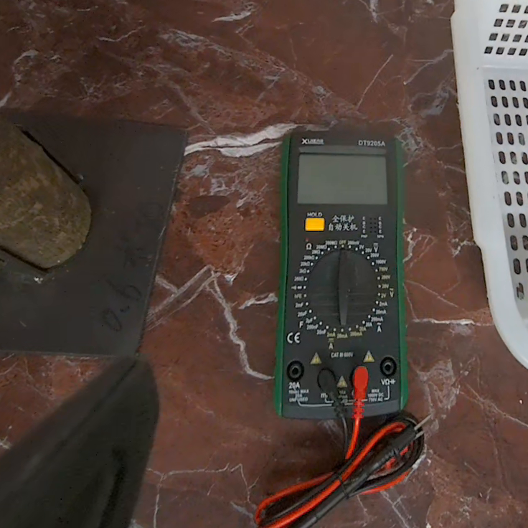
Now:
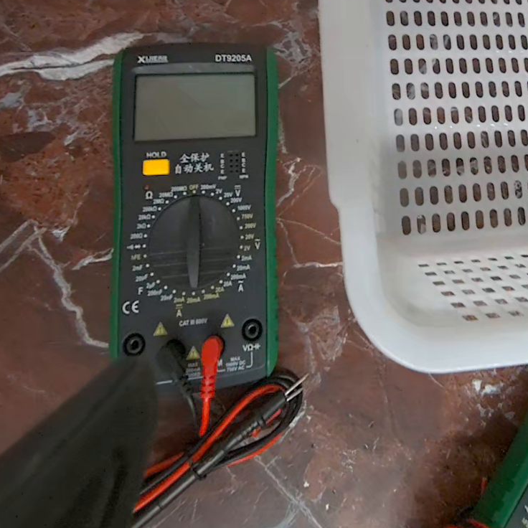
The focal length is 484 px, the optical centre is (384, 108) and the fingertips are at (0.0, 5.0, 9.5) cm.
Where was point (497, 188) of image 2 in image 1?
out of view
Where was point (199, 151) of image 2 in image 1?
[347, 213]
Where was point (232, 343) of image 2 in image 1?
[373, 377]
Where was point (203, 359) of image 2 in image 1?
[353, 386]
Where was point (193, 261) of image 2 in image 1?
[343, 302]
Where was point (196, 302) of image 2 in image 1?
[344, 338]
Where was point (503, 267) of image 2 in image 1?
out of view
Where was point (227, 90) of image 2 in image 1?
[366, 168]
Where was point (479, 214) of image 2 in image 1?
out of view
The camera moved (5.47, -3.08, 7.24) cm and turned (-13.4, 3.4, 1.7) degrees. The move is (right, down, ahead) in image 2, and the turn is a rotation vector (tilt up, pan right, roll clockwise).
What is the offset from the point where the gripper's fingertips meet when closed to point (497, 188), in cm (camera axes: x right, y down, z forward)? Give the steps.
Same point in image 1: out of view, so can't triangulate
Depth ≈ 30.9 cm
Right of the camera ≈ 7.2 cm
Down from the camera ≈ 4.8 cm
Offset = (right, down, depth) − fingertips = (7.2, 4.8, 30.9) − (0.0, 5.0, 9.5) = (7.2, -0.2, 21.4) cm
Between the fingers? no
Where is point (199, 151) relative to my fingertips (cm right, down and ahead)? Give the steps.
Same point in image 1: (347, 213)
Lens distortion: small
With the camera's turn undone = (347, 213) rotated by (13.4, -3.4, -1.7) degrees = (320, 100)
Disparity in x = 320 − 199 = 121 px
Pixels from centre = 320 − 384 = -64 px
Depth = (focal length × move right − pixels from centre × move ahead) / disparity = (484 × 5.47 − (-64) × 7.24) / 121 = (2647.48 − (-463.36)) / 121 = 3110.84 / 121 = 25.7 cm
Right of the camera ≈ -9.8 cm
Down from the camera ≈ 2.1 cm
Offset = (right, down, depth) − fingertips = (-9.8, 2.1, 25.7) − (0.0, 5.0, 9.5) = (-9.8, -2.9, 16.2) cm
Between the fingers? no
